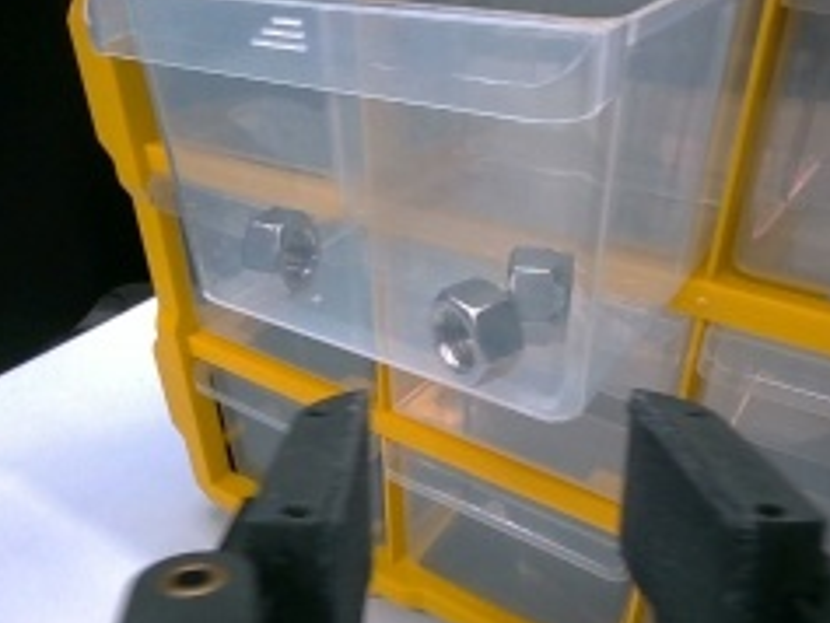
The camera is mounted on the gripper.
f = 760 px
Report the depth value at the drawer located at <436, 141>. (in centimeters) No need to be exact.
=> around 14 cm
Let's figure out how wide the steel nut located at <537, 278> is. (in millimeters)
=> around 12 mm
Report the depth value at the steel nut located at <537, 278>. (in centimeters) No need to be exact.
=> around 15 cm
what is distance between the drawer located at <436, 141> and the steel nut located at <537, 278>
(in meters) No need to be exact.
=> around 0.03 m
